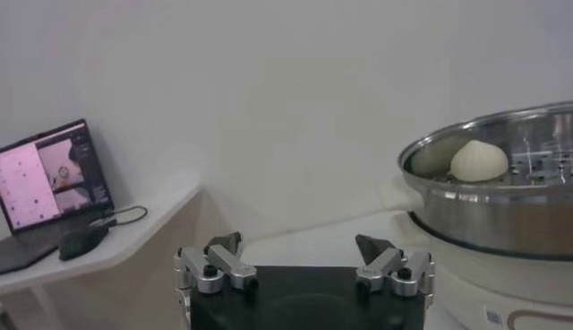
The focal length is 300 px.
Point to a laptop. 56,177
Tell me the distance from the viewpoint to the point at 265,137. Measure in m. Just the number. 0.756
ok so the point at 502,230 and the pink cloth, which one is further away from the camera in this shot pink cloth not visible
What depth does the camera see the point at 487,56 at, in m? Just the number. 0.634
